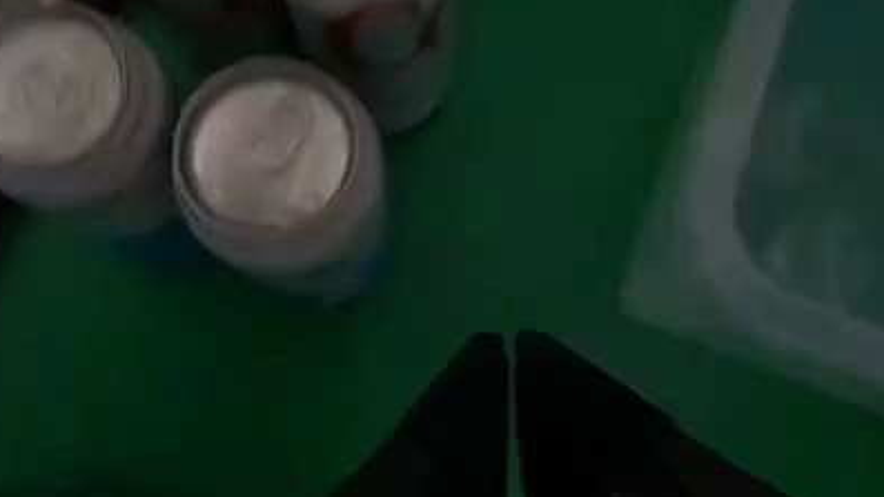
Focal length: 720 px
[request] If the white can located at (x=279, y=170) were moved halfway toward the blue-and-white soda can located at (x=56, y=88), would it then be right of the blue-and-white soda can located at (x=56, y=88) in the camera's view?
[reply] yes
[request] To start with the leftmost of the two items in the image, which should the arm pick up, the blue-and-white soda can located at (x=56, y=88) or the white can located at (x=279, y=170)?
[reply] the blue-and-white soda can
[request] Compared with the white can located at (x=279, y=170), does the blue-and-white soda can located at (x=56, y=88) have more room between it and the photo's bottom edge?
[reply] yes
